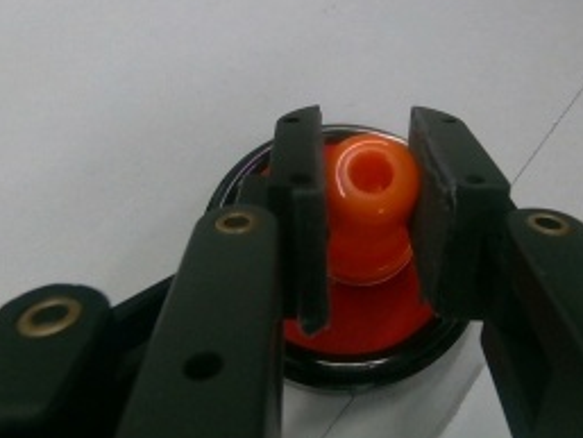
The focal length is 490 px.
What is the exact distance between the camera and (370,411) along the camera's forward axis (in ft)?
0.364

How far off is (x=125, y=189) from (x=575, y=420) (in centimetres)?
12.2

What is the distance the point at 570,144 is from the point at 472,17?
60 millimetres

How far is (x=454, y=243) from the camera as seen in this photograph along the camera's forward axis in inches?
2.99

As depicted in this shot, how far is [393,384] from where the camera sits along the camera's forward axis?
0.113 metres

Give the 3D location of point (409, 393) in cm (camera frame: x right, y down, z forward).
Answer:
(2.7, 4.0, 11.2)

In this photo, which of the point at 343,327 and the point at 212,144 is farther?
the point at 212,144

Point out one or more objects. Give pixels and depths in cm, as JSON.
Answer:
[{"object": "orange plastic knob", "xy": [368, 194], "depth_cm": 9.5}]

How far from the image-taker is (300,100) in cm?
15.3

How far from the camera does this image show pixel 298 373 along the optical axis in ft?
0.341

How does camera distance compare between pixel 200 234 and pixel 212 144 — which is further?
pixel 212 144

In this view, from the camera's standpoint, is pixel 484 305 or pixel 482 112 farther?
pixel 482 112

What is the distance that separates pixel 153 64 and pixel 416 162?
0.105m

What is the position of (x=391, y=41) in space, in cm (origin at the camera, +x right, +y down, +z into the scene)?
(3.4, -6.1, 16.4)

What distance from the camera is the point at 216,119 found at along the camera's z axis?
15.1 cm

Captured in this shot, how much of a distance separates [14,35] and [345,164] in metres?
0.138

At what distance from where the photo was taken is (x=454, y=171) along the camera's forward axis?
7.7 centimetres

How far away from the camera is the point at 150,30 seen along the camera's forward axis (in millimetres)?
170
